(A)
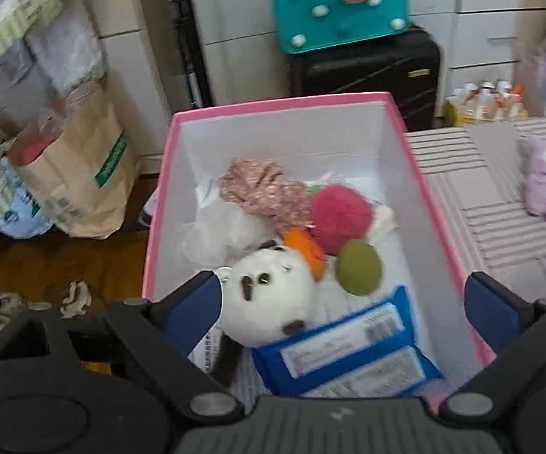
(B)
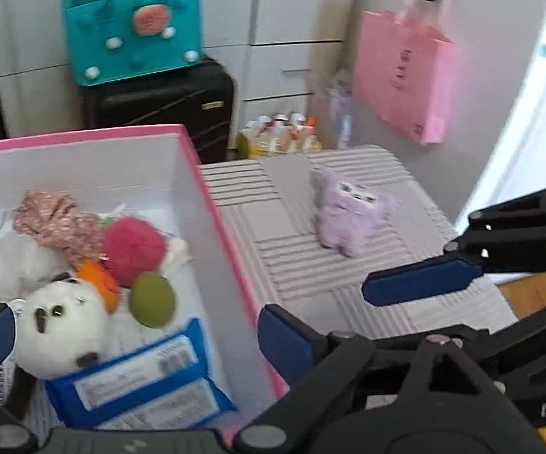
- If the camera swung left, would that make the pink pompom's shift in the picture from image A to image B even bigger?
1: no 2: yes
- 1: no
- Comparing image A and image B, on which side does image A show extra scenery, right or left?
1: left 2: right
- 1: left
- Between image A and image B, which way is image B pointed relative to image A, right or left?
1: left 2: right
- 2: right
